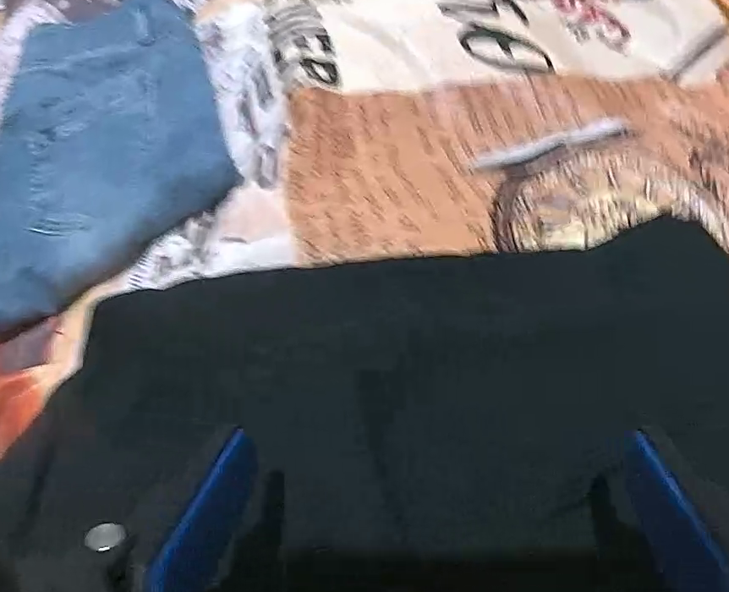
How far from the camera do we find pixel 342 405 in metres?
0.166

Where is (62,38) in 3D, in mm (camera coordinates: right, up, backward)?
(-295, 236, -385)

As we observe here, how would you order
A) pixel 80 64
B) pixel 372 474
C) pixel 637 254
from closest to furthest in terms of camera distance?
pixel 372 474 → pixel 637 254 → pixel 80 64

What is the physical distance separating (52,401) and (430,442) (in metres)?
0.170

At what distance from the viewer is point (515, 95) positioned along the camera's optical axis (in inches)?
11.92

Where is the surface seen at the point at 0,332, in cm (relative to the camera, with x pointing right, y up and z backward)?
(-24.5, -2.4, -28.4)

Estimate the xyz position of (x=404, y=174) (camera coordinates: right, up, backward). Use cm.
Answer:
(2.1, 6.5, -27.4)

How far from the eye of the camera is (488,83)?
306 millimetres

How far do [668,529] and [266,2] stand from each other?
1.585ft

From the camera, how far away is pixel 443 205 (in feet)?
0.828

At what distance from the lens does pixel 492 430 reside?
6.29 inches

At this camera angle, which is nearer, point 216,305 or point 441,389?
point 441,389

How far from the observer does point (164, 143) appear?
31.1 cm

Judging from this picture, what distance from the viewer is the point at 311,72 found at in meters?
0.295

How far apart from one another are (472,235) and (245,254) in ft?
0.343

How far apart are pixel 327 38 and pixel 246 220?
6.22 inches

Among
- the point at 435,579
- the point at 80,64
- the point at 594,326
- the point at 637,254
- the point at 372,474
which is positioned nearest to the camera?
the point at 435,579

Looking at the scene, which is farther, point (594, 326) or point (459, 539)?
point (594, 326)

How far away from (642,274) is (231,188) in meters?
0.217

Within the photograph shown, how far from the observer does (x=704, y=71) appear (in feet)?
1.065

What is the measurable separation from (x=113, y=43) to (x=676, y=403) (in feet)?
1.582

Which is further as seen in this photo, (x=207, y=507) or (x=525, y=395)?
(x=525, y=395)

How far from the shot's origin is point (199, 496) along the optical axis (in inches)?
3.61
